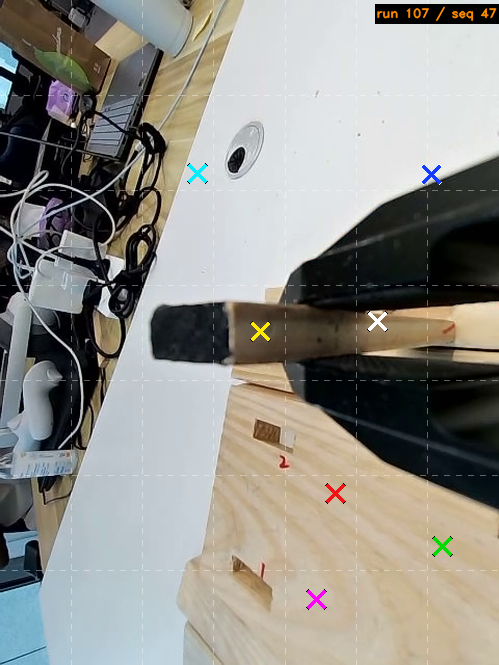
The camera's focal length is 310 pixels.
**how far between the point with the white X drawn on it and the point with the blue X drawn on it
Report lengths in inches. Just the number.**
5.5

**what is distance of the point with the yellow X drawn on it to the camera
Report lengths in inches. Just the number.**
2.7

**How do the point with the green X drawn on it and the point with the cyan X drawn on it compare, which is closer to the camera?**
point with the green X drawn on it

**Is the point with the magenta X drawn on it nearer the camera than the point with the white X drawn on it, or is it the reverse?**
point with the white X drawn on it

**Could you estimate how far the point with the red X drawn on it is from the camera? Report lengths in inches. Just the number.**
6.4

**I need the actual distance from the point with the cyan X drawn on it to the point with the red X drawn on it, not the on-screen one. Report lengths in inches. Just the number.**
14.9

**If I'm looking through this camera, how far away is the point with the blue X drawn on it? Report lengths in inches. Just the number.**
7.2

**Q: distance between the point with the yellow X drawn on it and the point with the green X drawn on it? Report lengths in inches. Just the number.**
5.0

